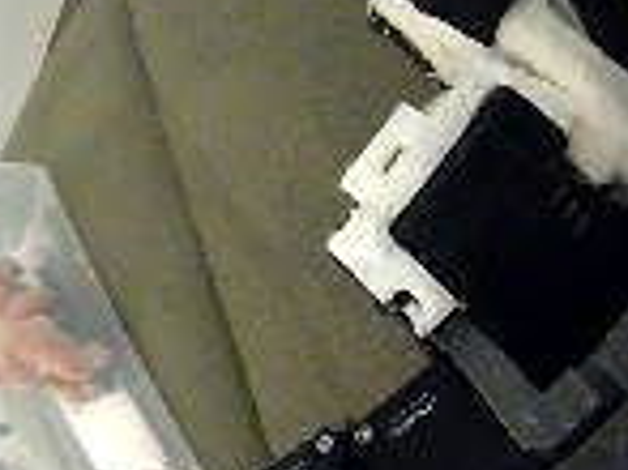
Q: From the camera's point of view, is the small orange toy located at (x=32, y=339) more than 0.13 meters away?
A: yes
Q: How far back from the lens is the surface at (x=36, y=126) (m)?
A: 0.322 meters
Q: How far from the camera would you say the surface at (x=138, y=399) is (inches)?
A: 8.4 inches
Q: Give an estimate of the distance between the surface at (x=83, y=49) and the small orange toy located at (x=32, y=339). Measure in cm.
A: 30.2 centimeters
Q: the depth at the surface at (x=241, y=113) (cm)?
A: 18.8 centimeters
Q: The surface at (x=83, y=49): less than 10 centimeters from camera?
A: no
